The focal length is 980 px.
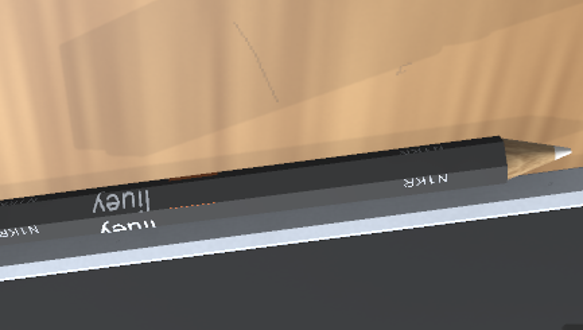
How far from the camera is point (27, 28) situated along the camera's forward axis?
13.9cm

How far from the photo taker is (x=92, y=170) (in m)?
0.160

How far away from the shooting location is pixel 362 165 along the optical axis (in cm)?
15.4

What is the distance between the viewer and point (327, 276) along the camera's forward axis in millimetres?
169

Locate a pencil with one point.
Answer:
[148, 204]

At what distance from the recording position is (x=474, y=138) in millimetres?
158

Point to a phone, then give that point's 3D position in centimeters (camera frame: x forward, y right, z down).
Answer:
(360, 311), at (17.6, 1.2, 2.7)

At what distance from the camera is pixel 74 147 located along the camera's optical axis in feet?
0.511

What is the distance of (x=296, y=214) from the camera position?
164 millimetres

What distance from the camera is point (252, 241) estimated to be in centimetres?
16.3
